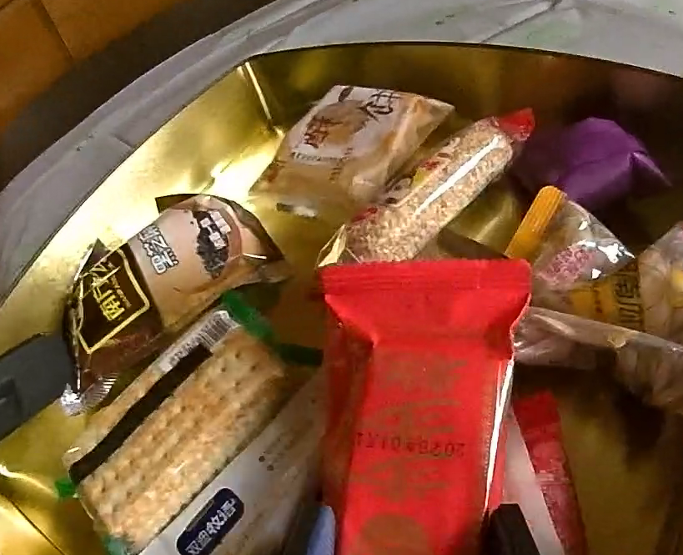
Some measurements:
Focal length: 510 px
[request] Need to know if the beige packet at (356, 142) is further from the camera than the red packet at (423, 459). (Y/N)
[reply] Y
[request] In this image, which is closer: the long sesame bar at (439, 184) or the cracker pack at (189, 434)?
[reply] the cracker pack
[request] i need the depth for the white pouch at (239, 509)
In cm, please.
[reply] approx. 15.0 cm
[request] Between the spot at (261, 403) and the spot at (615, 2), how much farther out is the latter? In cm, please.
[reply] approx. 17.8 cm
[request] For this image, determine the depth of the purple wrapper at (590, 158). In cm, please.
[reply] approx. 17.8 cm
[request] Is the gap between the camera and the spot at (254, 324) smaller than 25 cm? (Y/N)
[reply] Y
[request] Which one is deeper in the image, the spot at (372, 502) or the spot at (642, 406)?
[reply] the spot at (642, 406)
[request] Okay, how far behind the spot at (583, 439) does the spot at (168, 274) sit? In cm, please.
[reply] approx. 6.9 cm
